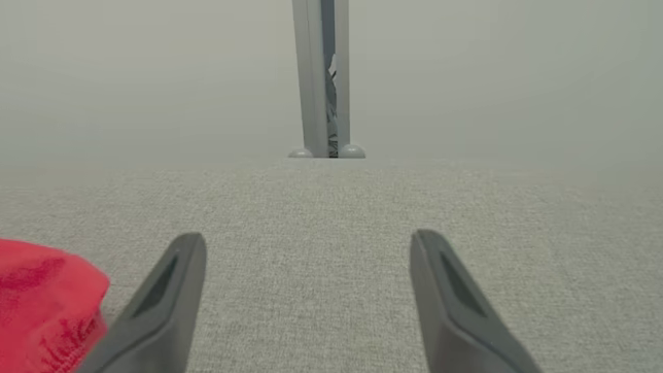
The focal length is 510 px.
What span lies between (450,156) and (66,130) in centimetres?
56.8

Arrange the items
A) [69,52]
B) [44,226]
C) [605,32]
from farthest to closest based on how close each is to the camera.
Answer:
1. [69,52]
2. [605,32]
3. [44,226]

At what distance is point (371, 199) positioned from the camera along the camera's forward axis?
1.156ft

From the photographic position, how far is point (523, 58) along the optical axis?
2.149ft

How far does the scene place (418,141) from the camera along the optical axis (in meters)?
0.725

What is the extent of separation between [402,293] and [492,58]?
483 mm

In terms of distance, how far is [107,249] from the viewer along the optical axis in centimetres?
29.8

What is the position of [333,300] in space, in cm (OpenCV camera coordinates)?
(0.0, 5.8, 25.7)

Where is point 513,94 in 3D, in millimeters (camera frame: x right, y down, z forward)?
(235, -120, 678)

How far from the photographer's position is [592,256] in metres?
0.291

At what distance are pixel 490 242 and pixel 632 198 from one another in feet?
0.399

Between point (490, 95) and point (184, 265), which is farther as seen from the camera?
point (490, 95)

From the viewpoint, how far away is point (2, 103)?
2.387 feet

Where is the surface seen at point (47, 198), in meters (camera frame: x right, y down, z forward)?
(-0.213, 0.009, 0.367)

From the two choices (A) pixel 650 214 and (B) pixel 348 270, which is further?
(A) pixel 650 214

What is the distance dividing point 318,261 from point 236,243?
0.053m

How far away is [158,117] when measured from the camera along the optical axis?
72.3 cm

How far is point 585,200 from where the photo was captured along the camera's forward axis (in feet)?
1.138

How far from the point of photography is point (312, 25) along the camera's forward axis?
0.657 metres

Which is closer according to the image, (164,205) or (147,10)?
(164,205)

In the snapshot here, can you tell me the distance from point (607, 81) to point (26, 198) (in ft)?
2.164

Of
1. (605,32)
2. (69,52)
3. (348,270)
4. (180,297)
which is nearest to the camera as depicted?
(180,297)
